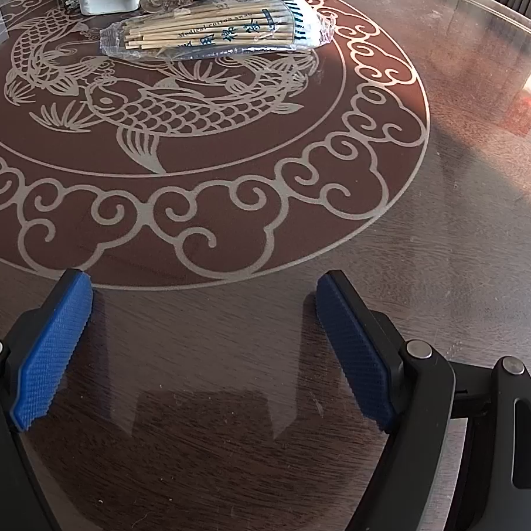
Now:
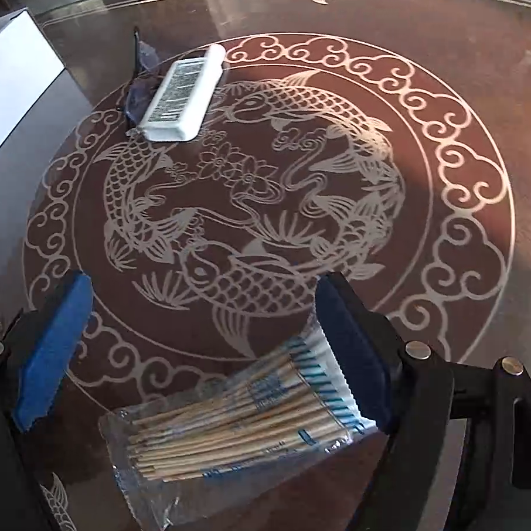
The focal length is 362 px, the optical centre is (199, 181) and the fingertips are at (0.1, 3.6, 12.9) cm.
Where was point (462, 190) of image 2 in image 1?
[373, 70]
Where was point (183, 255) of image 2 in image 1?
[89, 88]
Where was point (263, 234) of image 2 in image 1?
[176, 74]
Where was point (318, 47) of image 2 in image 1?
out of view
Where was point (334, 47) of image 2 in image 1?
out of view
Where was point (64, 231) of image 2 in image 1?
out of view
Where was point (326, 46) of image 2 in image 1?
out of view
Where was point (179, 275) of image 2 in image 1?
[83, 104]
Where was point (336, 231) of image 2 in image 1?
[252, 77]
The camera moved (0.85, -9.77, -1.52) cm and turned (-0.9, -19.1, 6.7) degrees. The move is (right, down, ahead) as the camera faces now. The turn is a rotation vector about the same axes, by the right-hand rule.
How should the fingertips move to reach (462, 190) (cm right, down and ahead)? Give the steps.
In image 1: (373, 70)
Lens distortion: too large to triangulate
Depth by eye ≈ 17.6 cm
Right of the camera ≈ 15.8 cm
Down from the camera ≈ 0.6 cm
Offset = (right, down, depth) − fingertips = (15.8, 0.6, 17.6) − (0.1, 3.6, 12.9) = (15.7, -3.0, 4.7) cm
Would the fingertips close on that exact spot? no
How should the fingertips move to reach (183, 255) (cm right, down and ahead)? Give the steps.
In image 1: (89, 88)
Lens distortion: small
Without the rotation = (89, 88) rotated by (0.9, 19.1, -6.7) degrees = (203, 92)
Parallax in y = 92 − 255 = -163 px
Pixels from centre = 92 − 181 = -89 px
Depth = (focal length × move down − pixels from centre × move ahead) / parallax = (362 × (-9.77) − (-89) × (-1.52)) / (-163) = (-3536.74 − 135.28) / (-163) = -3672.02 / (-163) = 22.5 cm
Right of the camera = (x − centre x) × depth / focal length = (183 − 199) × 22.5 / 362 = -1.0 cm
Down from the camera = (y − centre y) × depth / focal length = (255 − 181) × 22.5 / 362 = 4.6 cm
Offset = (right, down, depth) − fingertips = (-1.0, 4.6, 22.5) − (0.1, 3.6, 12.9) = (-1.1, 1.0, 9.6) cm
Would the fingertips close on that exact spot? no
